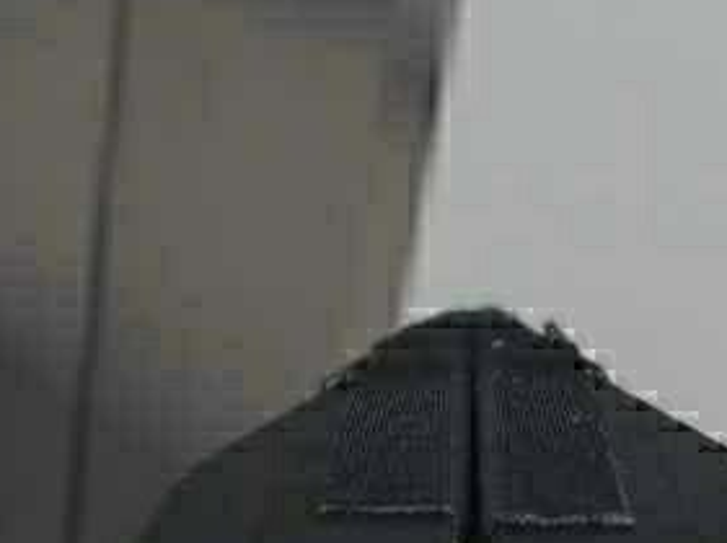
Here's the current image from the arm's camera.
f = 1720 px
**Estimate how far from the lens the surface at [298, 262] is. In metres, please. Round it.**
Around 1.36 metres.

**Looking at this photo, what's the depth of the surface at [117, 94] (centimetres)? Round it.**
Around 148 centimetres.

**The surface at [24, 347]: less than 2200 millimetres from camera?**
Yes.

